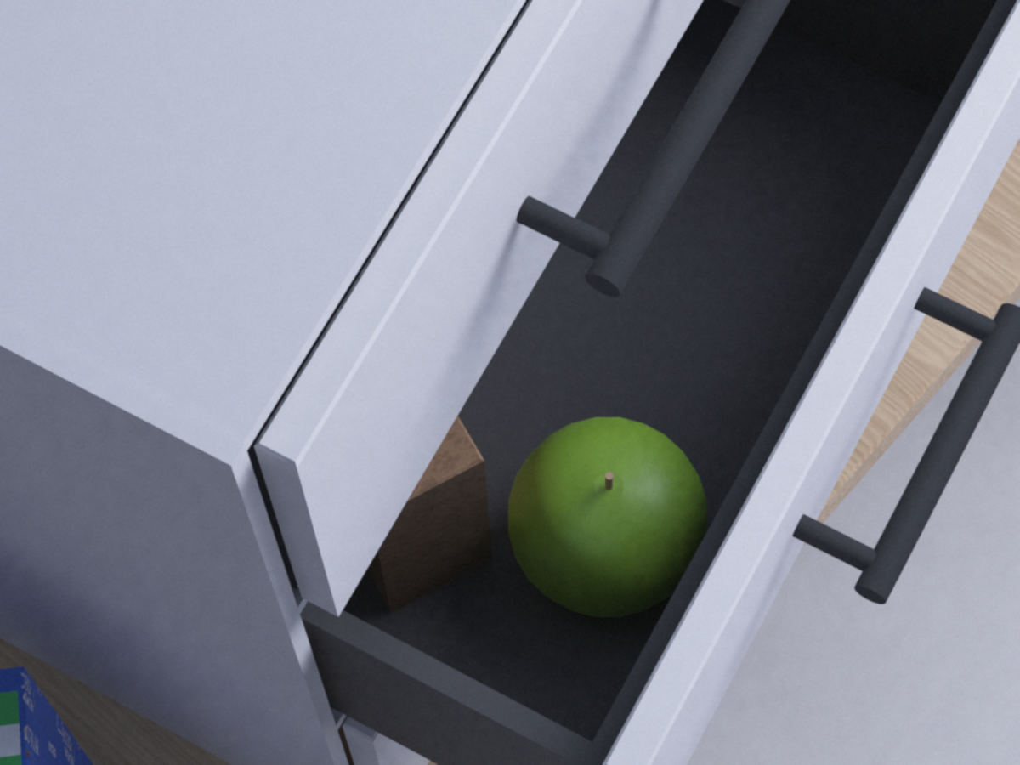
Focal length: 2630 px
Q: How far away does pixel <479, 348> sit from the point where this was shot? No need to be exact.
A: approx. 75 centimeters
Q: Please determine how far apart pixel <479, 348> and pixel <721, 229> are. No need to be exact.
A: approx. 21 centimeters
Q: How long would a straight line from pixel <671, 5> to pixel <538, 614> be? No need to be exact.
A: approx. 22 centimeters
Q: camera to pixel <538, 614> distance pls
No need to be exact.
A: approx. 88 centimeters
